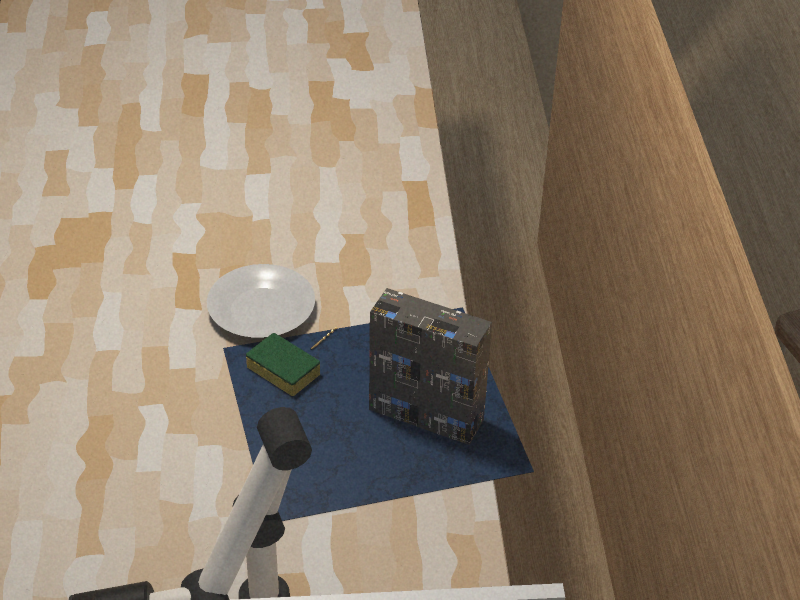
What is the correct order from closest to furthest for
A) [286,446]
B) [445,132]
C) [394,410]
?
[286,446]
[394,410]
[445,132]

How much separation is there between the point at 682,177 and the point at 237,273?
2.521 feet

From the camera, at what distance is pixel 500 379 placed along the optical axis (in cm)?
357.7

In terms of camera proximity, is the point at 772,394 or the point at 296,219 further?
the point at 296,219

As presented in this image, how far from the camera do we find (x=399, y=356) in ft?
7.361

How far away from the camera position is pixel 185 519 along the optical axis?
2189 millimetres

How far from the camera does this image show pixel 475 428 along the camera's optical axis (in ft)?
7.571

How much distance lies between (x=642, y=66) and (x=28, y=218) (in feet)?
3.758

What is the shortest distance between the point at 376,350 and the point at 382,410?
0.128m

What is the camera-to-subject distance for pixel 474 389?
222.3 centimetres

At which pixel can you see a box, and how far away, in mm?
[428,365], 2228 mm

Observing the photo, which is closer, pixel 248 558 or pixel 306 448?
pixel 306 448

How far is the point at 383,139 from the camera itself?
9.452ft

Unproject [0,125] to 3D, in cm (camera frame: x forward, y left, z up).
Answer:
(289.0, 77.6, 33.9)

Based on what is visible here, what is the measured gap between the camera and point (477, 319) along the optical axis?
220.1 centimetres

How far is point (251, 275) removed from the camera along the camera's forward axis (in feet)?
8.405

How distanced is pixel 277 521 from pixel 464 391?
431mm

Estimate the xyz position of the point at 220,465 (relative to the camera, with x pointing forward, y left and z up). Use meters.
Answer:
(2.266, 0.274, -0.252)
